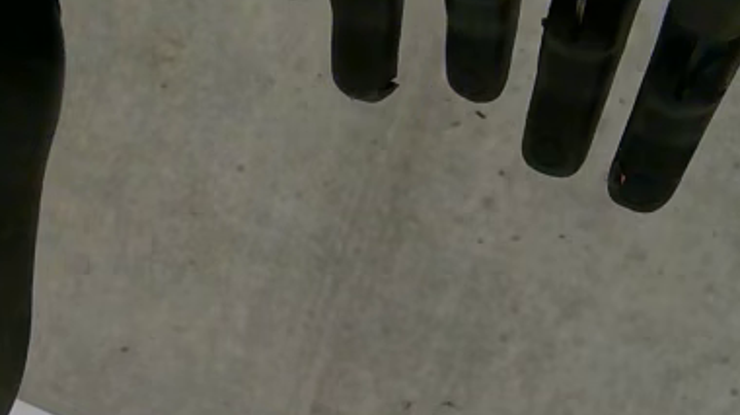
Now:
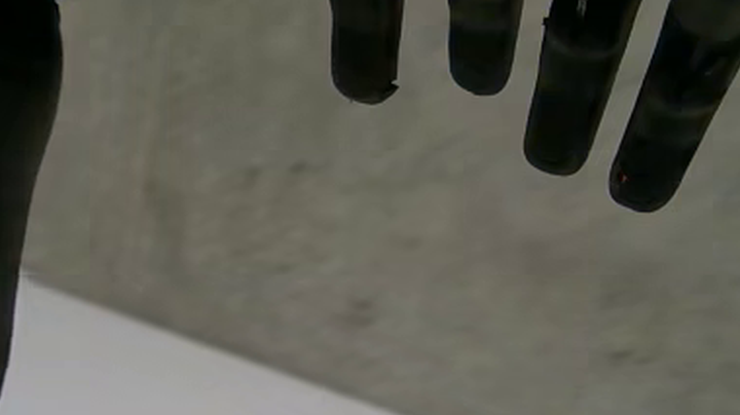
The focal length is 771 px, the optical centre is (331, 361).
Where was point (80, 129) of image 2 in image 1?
[261, 358]
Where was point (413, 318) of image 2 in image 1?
out of view
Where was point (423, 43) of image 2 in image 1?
[560, 315]
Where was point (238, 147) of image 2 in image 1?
[397, 383]
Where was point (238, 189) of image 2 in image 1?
out of view
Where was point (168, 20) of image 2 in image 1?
[348, 281]
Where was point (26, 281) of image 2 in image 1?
out of view
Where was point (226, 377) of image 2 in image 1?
out of view
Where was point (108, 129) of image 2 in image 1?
[285, 360]
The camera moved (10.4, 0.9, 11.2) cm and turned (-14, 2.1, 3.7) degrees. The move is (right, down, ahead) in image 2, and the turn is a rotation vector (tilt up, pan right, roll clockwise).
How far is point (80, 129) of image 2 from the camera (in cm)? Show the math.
Same point in image 1: (261, 358)
Lens distortion: small
Corrected for the turn = (261, 358) rotated by (14, -2.1, -3.7) degrees = (223, 171)
Disparity in x = 223 − 80 = 143 px
Pixels from centre = 223 − 331 = -108 px
Depth = (focal length × move right − pixels from centre × move ahead) / disparity = (771 × 10.4 − (-108) × 11.2) / 143 = (8018.4 − (-1209.6)) / 143 = 9228 / 143 = 64.5 cm
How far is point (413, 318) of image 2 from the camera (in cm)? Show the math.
Same point in image 1: out of view, so can't triangulate
Estimated depth ≈ 60.8 cm
